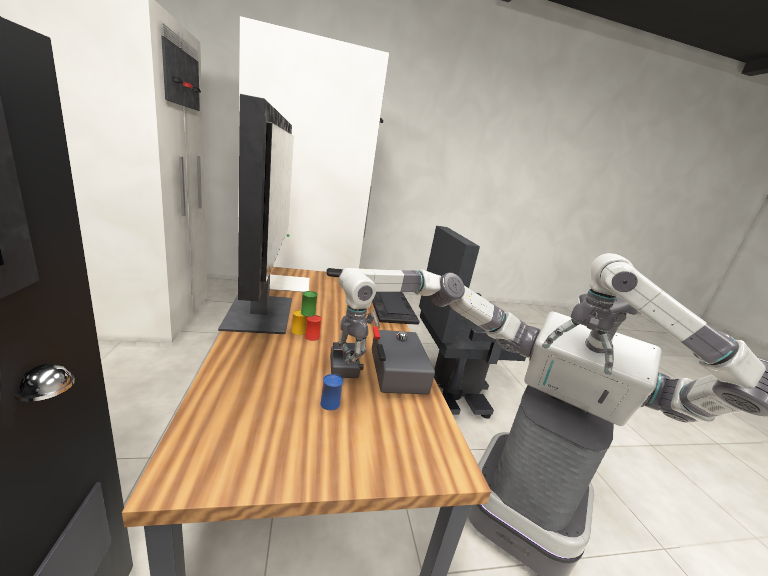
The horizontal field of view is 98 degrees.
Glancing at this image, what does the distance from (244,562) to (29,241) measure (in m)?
1.30

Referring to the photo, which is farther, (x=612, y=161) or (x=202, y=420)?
(x=612, y=161)

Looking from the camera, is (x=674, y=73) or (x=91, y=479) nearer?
(x=91, y=479)

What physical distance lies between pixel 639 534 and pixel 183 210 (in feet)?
10.71

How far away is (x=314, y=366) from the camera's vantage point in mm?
1224

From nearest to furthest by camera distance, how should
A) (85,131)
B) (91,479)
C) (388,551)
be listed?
(91,479)
(388,551)
(85,131)

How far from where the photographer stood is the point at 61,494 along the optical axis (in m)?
0.79

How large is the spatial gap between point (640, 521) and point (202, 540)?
2.06 m

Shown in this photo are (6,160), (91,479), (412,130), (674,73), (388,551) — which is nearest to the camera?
(6,160)

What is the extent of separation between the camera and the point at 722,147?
4220 mm

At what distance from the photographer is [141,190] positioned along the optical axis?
2.08 meters

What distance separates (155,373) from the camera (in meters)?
2.15

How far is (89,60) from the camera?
1.81 metres

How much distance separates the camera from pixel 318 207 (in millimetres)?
2300

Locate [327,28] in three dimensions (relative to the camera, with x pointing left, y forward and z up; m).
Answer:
(0.515, 3.058, 2.365)

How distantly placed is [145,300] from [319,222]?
1322 millimetres

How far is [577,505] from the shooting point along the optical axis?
1.30 metres

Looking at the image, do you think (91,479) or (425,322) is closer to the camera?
(91,479)

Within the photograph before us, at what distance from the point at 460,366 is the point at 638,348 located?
52.04 inches

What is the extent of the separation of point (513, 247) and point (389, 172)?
1.84 metres

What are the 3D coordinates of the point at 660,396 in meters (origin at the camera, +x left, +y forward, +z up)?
(-0.856, 1.039, -0.336)

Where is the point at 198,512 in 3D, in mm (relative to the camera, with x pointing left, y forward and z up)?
(389, 704, -471)

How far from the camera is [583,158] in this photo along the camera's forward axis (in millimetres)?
3951
